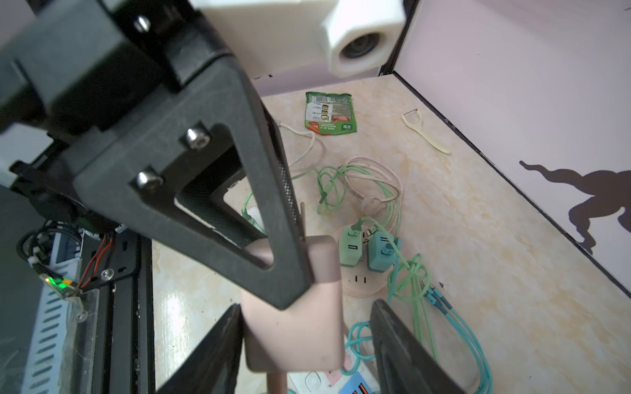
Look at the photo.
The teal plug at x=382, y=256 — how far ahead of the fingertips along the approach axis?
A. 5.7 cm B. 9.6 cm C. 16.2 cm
C. 16.2 cm
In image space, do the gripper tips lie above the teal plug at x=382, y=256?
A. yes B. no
B. no
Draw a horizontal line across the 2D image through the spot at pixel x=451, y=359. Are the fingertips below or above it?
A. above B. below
A. above
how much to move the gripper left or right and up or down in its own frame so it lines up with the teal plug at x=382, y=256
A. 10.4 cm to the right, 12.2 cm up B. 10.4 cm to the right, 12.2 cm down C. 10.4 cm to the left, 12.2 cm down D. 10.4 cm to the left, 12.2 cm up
B. 10.4 cm to the right, 12.2 cm down
